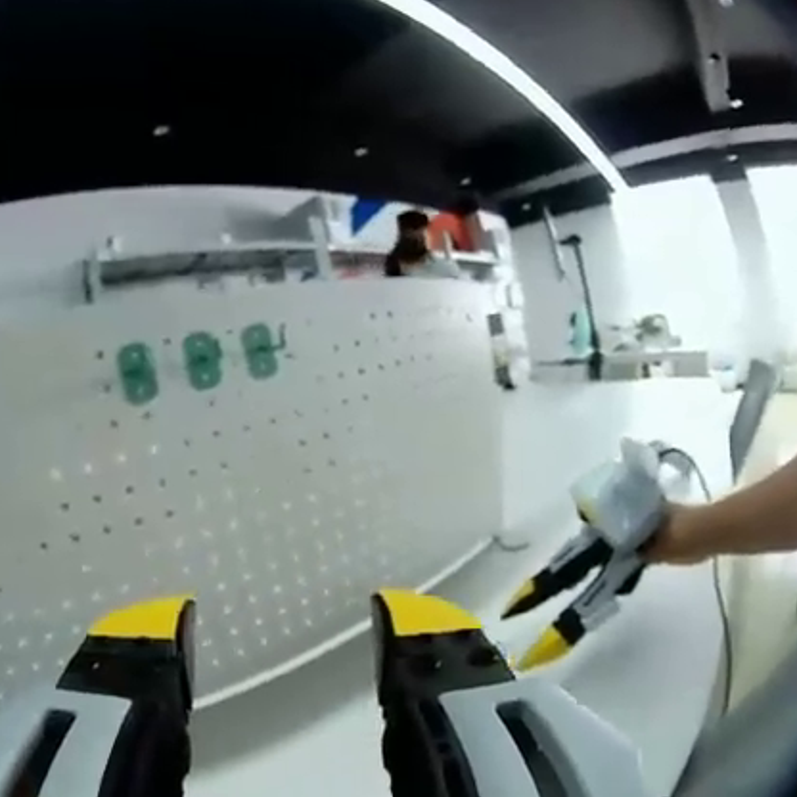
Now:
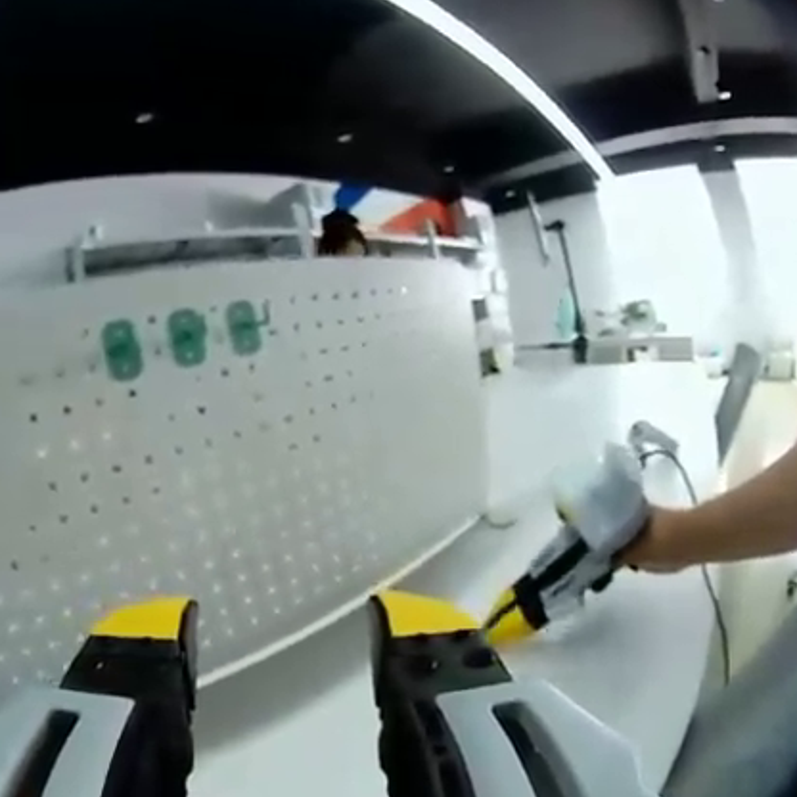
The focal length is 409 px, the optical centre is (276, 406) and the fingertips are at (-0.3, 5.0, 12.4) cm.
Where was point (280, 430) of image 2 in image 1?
[295, 453]
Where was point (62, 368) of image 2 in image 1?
[77, 389]
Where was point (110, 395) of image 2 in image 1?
[124, 417]
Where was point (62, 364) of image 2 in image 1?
[77, 385]
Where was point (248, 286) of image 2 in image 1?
[264, 309]
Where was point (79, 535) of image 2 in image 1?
[91, 555]
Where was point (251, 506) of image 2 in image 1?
[265, 530]
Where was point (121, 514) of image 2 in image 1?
[133, 535]
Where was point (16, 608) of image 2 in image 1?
[26, 624]
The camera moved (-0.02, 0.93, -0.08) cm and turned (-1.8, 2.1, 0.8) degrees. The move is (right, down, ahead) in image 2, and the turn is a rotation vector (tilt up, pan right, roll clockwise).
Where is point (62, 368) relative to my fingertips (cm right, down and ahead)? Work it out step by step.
Match in image 1: (77, 389)
Lens distortion: too large to triangulate
Estimated depth ~ 26.4 cm
Right of the camera ~ -15.4 cm
Down from the camera ~ -2.7 cm
Offset = (right, down, depth) - fingertips = (-15.4, -2.7, 26.4) - (-0.3, 5.0, 12.4) = (-15.1, -7.7, 14.0) cm
Between the fingers? no
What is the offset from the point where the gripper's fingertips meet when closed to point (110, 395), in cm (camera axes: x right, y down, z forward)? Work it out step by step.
Match in image 1: (124, 417)
Lens distortion: too large to triangulate
Estimated depth ~ 28.3 cm
Right of the camera ~ -12.2 cm
Down from the camera ~ -0.8 cm
Offset = (right, down, depth) - fingertips = (-12.2, -0.8, 28.3) - (-0.3, 5.0, 12.4) = (-11.9, -5.8, 15.9) cm
Between the fingers? no
